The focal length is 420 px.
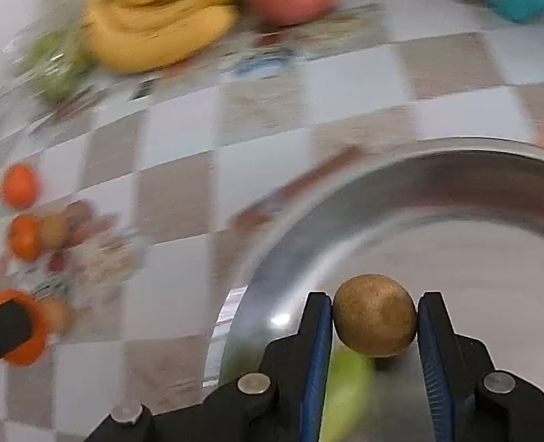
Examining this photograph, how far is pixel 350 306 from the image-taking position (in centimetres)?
11.6

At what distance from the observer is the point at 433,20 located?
10.66 inches

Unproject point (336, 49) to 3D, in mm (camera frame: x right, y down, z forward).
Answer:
(43, -126, 287)

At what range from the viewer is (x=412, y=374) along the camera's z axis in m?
0.177

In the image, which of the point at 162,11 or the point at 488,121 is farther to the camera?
the point at 162,11

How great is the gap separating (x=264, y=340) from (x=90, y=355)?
0.433 feet

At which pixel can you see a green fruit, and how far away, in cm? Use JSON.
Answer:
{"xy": [348, 394], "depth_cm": 15.7}

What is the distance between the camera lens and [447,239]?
195 mm

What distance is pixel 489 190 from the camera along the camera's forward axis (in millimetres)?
185

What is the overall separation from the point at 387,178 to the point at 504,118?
0.092 meters

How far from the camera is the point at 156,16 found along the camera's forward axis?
35.3 cm

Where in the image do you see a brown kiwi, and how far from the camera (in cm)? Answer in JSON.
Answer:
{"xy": [374, 314], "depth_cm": 11.2}

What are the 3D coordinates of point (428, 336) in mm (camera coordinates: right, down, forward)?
(38, 30, 97)

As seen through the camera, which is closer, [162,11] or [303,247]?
[303,247]

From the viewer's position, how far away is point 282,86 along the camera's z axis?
286mm

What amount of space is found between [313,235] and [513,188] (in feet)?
0.334

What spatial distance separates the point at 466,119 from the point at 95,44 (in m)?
0.336

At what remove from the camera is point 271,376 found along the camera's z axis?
0.087m

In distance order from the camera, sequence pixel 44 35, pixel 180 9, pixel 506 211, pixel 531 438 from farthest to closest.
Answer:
1. pixel 44 35
2. pixel 180 9
3. pixel 506 211
4. pixel 531 438
